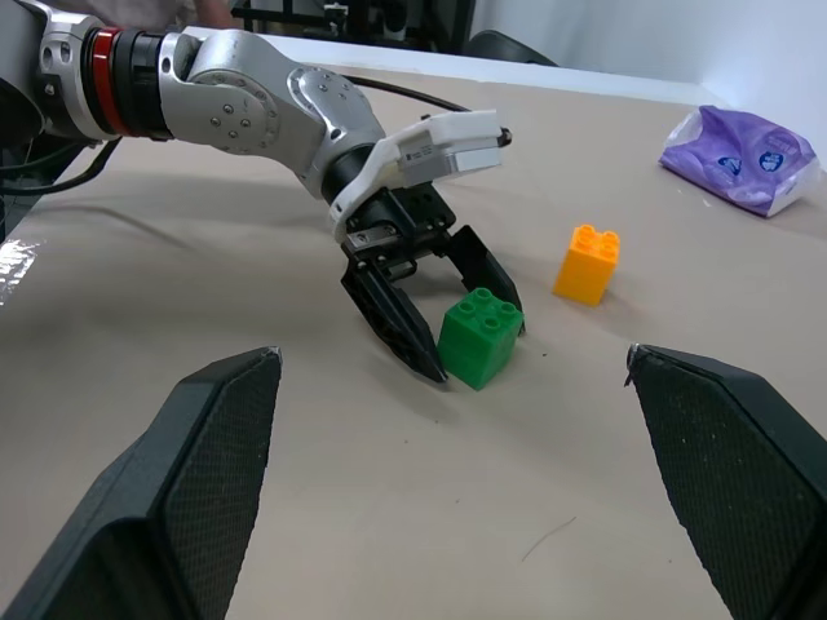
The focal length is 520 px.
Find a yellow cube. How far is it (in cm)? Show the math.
Pixel: (584, 277)
Opposite edges: (576, 300), (600, 233)
Size in the image = sqrt((600 - 576)^2 + (300 - 233)^2) = 71 px
Actual size ≈ 4.5 cm
Depth = focal length * actual size / size in the image = 520 * 4.5 / 71 = 33.0 cm
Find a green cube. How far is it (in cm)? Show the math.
Pixel: (481, 328)
Opposite edges: (453, 373), (500, 301)
Size in the image = sqrt((500 - 453)^2 + (373 - 301)^2) = 86 px
Actual size ≈ 4.5 cm
Depth = focal length * actual size / size in the image = 520 * 4.5 / 86 = 27.2 cm
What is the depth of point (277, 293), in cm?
30.7
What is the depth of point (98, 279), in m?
0.296
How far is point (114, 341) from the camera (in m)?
0.263
